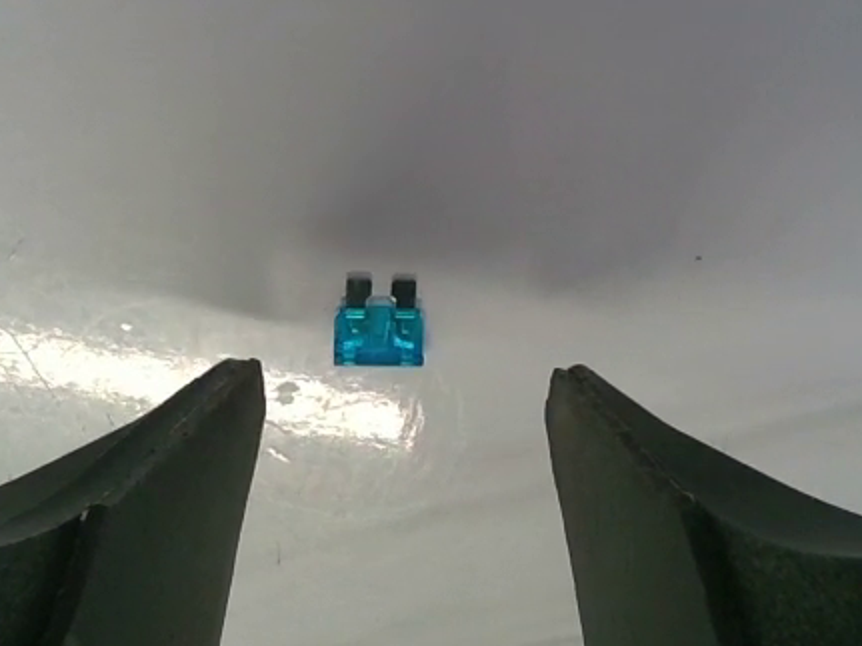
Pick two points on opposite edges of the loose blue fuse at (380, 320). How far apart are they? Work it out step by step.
True size ≈ 1.8 cm
Opposite edges: (335, 318), (425, 322)
Apparent size = √((425 - 335)² + (322 - 318)²) = 90 px
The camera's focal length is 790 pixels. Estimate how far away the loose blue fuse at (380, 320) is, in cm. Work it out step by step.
Depth = focal length · true size / apparent size = 790 · 1.8 / 90 = 15.8 cm
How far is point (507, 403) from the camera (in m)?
0.171
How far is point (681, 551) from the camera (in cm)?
7.7
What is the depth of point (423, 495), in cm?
18.0
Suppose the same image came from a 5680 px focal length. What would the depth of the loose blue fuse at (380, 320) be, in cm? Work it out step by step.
Depth = focal length · true size / apparent size = 5680 · 1.8 / 90 = 113.6 cm
